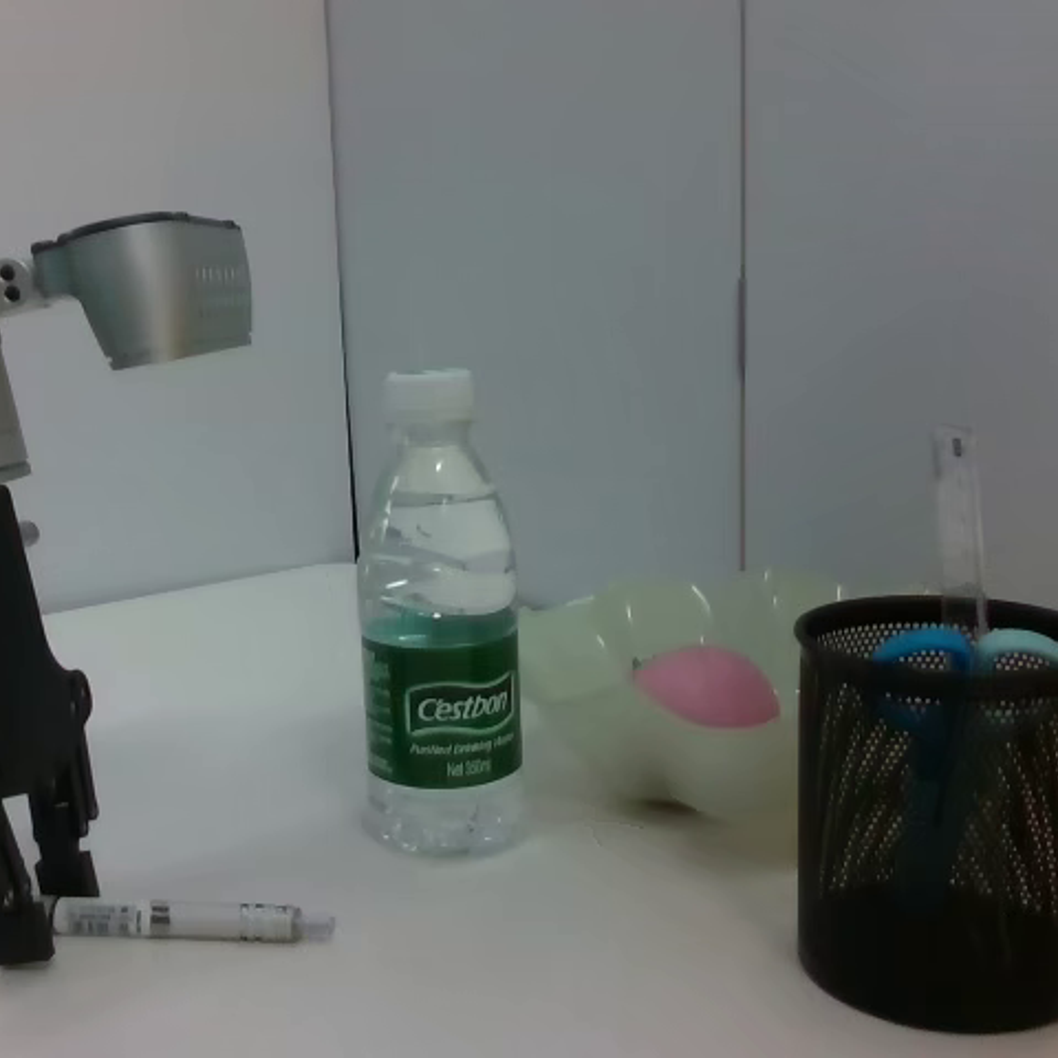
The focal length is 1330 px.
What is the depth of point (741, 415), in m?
0.686
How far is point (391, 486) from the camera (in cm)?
48.7
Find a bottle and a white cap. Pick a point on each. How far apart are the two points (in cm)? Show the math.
Bottle: at (437, 585), depth ≈ 47.2 cm
White cap: at (428, 395), depth ≈ 47.2 cm
Offset across the image ≈ 6.7 cm
Depth offset = 47.2 - 47.2 = 0.0 cm
Distance = √(offset across the image² + depth offset²) = √(6.7² + 0.0²) = 6.7 cm
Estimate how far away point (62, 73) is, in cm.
86.2
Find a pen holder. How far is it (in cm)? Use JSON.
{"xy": [931, 770], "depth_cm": 35.8}
